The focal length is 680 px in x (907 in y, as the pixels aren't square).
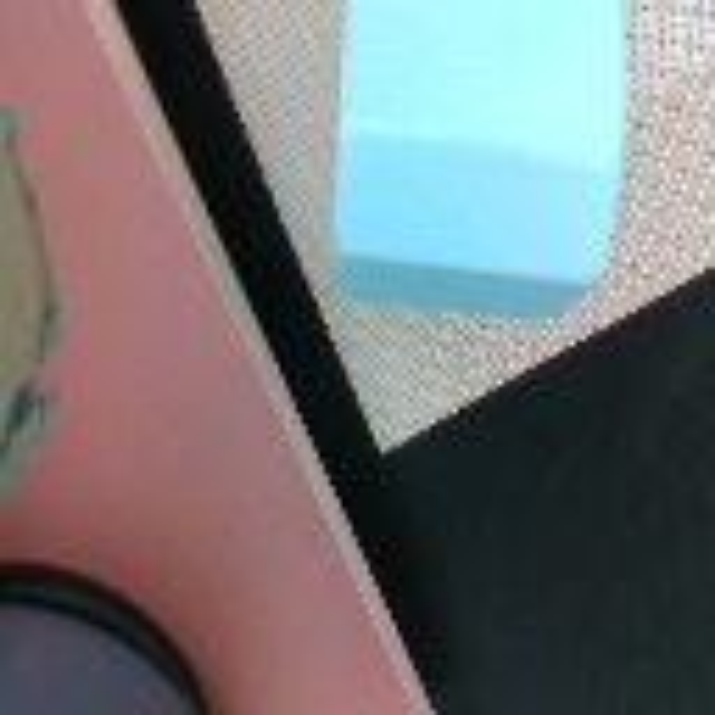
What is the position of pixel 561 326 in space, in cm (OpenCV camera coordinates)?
(5.7, -0.8, 19.2)

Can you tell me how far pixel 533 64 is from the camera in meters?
0.11

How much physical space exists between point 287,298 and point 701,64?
115 millimetres

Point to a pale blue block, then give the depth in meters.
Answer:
[477,153], 0.109 meters

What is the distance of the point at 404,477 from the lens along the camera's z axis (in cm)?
21.2

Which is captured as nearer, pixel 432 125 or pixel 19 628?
pixel 432 125

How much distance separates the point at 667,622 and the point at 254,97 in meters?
0.19

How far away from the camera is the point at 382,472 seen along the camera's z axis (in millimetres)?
211

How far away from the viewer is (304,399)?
201 mm

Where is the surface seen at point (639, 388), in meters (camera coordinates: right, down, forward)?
(0.083, 0.005, 0.202)

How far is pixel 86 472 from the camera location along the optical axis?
6.76 inches

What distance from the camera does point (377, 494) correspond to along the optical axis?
214mm

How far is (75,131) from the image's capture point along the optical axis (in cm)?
14.3

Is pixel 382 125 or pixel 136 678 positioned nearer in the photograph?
pixel 382 125

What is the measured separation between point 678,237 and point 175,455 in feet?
0.46

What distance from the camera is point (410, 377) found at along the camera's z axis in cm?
19.7

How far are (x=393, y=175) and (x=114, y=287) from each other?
0.248 feet
